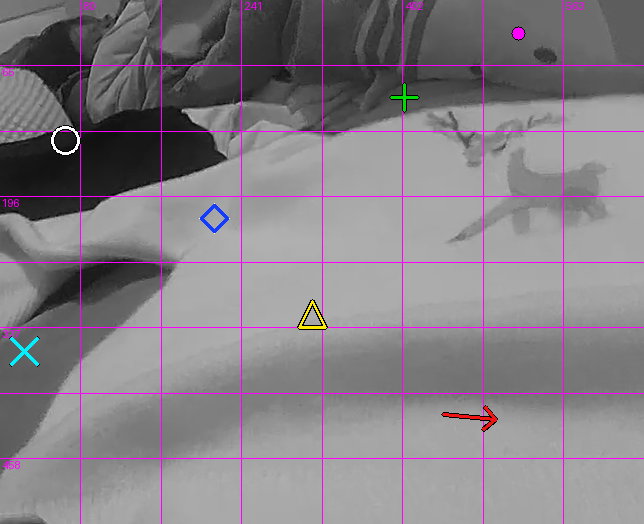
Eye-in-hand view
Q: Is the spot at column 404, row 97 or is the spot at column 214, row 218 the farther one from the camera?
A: the spot at column 404, row 97
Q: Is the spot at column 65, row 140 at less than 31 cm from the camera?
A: no
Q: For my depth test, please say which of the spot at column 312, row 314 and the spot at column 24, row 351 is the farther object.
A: the spot at column 24, row 351
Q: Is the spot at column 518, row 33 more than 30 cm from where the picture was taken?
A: yes
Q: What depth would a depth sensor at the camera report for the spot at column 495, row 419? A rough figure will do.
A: 21 cm
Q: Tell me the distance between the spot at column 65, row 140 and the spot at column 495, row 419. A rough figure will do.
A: 56 cm
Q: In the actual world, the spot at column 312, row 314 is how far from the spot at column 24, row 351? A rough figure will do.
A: 23 cm
